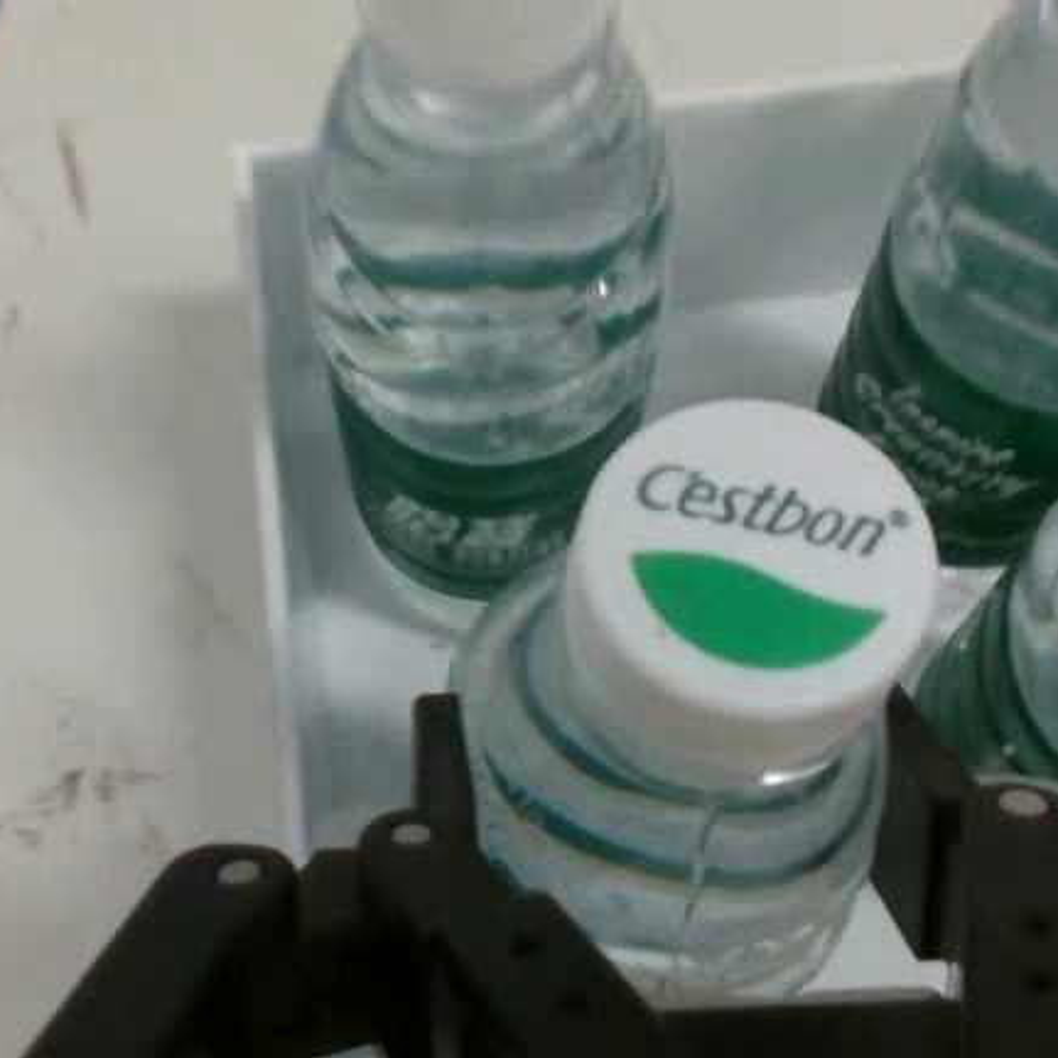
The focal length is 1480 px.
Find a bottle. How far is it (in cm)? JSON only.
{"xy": [489, 173], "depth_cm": 19.2}
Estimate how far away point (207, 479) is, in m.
0.360
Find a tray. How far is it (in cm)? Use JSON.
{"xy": [784, 170], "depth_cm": 31.3}
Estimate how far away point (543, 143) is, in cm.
19.0
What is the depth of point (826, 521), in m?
0.145
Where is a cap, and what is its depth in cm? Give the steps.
Location: (749, 583)
Endpoints: (564, 597), (936, 574)
Size in pixels = √((936 - 564)² + (597 - 574)²) = 373 px
True size ≈ 3.5 cm
Depth = focal length × true size / size in pixels = 1480 × 3.5 / 373 = 13.9 cm
